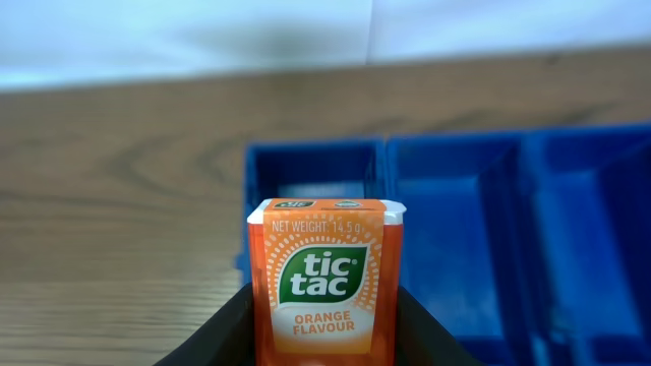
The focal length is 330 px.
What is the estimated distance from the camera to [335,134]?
0.326 m

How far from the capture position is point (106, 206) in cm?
31.8

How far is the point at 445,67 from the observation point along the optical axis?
0.340m

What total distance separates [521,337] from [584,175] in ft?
0.516

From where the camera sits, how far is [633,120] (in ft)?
1.019

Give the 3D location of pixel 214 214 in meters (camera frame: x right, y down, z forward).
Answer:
(-0.098, 0.028, 0.309)

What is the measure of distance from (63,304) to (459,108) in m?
0.412

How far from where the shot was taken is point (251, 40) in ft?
0.999

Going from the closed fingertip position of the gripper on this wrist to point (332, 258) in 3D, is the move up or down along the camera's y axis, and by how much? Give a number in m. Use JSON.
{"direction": "up", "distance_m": 0.018}

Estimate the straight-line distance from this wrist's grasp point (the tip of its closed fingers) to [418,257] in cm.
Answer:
20.5

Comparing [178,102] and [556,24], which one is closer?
[556,24]

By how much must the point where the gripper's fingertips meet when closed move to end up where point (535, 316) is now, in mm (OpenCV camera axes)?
(143, 52, 119)

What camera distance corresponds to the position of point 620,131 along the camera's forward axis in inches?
8.75

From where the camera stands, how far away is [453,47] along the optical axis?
320 mm

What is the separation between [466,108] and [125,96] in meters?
0.359

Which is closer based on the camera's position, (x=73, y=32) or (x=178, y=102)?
(x=73, y=32)

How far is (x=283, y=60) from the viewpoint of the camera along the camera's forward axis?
1.092ft

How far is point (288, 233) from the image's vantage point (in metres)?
0.079

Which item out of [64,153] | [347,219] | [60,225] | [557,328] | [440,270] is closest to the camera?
[347,219]

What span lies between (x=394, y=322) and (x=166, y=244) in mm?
274

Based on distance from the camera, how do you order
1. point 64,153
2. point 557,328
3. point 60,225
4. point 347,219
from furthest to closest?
point 64,153 → point 60,225 → point 557,328 → point 347,219

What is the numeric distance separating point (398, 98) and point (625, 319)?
0.261 m

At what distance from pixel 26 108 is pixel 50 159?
0.075 meters

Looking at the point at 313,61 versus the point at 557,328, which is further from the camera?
the point at 313,61

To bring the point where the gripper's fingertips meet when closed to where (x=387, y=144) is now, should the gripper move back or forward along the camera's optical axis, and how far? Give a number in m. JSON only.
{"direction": "forward", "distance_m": 0.133}

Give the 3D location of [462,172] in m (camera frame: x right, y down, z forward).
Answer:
(0.123, -0.010, 0.282)

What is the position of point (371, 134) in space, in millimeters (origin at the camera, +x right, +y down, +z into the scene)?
(52, -48, 323)
